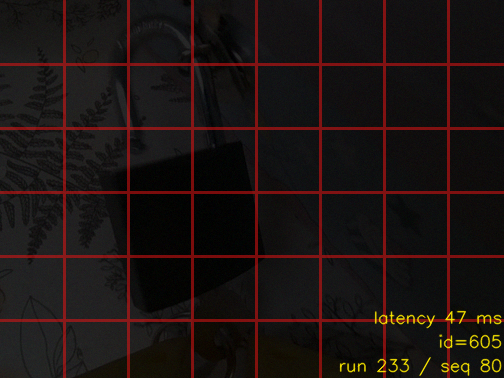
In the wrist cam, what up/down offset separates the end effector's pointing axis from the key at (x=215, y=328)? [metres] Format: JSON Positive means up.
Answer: {"up_m": 0.006}
